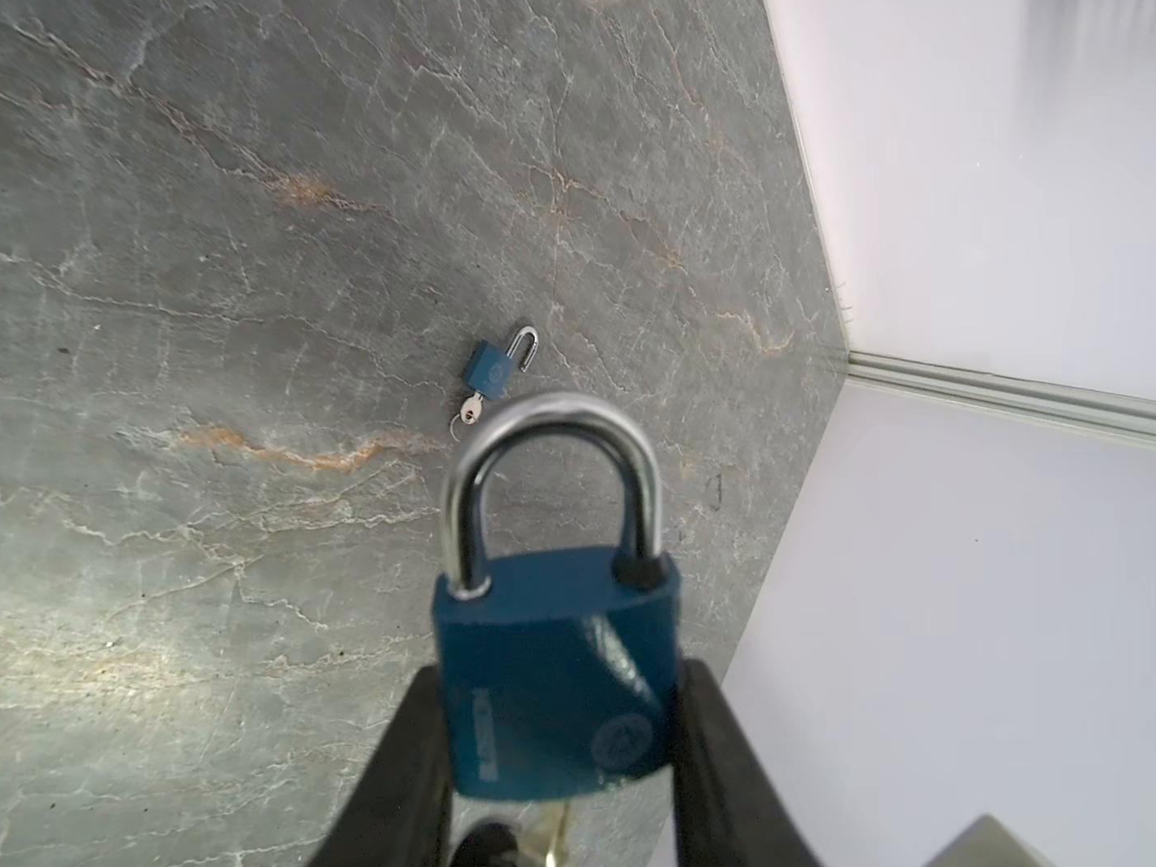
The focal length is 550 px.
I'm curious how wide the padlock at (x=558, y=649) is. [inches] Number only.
1.4

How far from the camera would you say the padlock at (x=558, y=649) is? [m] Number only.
0.078

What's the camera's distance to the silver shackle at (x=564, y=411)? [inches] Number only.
3.0

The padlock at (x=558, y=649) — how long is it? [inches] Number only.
2.3

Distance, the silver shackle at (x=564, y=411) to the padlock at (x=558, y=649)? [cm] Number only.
3.2

